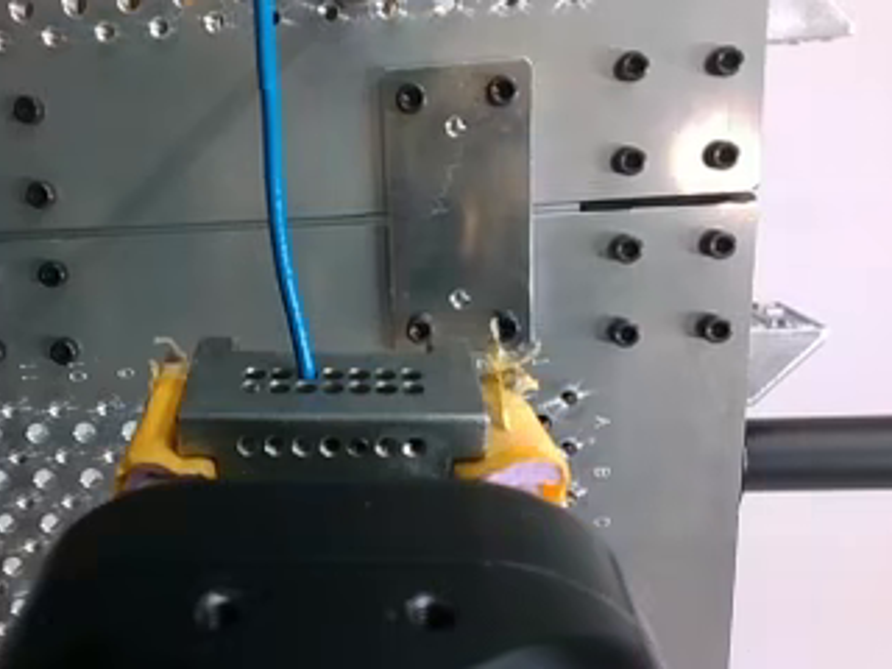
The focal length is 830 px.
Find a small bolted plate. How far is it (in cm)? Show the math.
Location: (458, 196)
Edges: (386, 204), (531, 204)
Size in pixels = 531 - 386 = 145 px
Real size ≈ 5.1 cm
Distance from the camera = focal length × real size / size in pixels = 830 × 5.1 / 145 = 29.2 cm
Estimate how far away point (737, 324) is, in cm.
29.9
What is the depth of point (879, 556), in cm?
34.7
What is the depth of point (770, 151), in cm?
31.9
